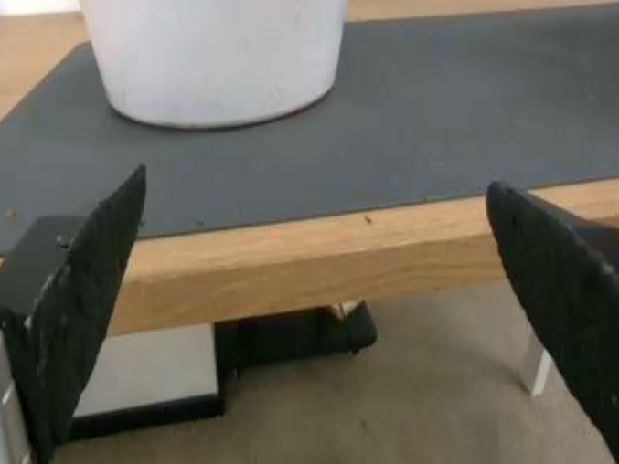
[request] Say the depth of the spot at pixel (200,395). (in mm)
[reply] 1113 millimeters
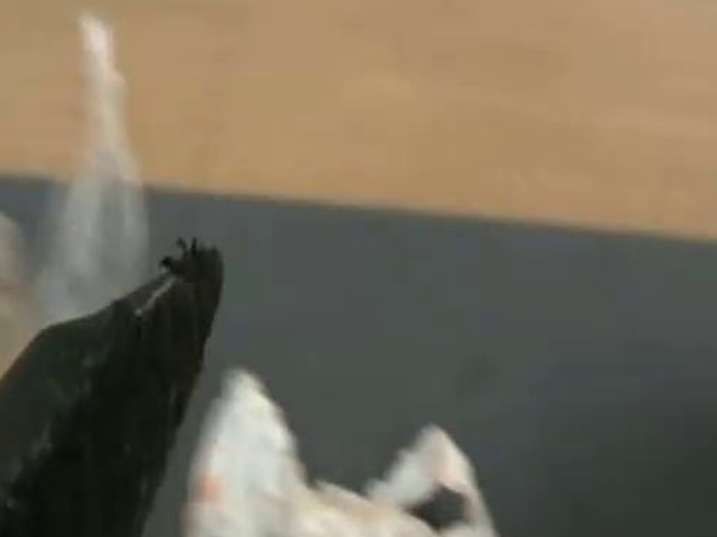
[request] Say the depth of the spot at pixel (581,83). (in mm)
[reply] 363 millimeters
